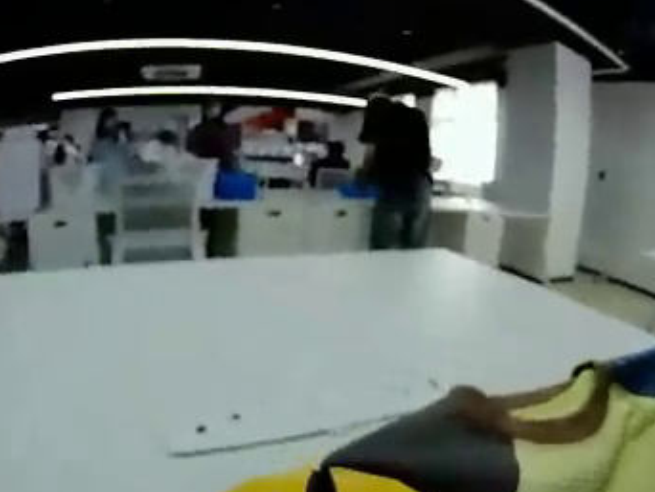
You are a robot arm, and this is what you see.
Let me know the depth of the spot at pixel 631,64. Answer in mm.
about 3560 millimetres
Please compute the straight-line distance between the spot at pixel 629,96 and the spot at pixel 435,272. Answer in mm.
about 4887 millimetres
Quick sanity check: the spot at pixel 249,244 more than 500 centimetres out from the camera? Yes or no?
no
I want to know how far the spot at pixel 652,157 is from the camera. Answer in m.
about 3.484 metres
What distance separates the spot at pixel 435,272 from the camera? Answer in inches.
about 32.3 inches
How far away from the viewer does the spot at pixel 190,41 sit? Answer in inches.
about 165.2 inches
